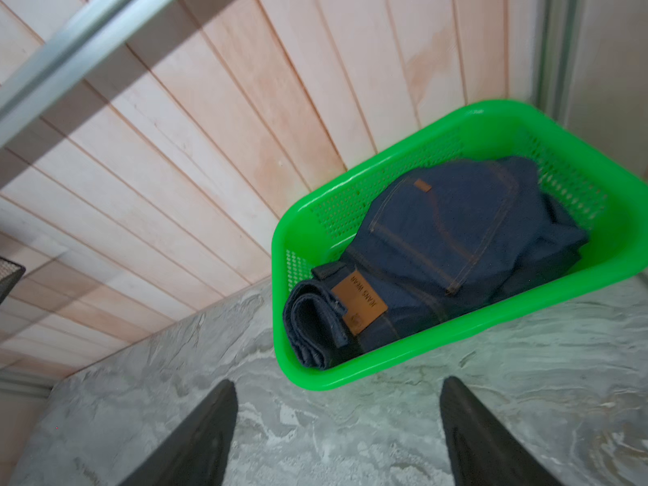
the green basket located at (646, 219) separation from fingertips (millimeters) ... 283
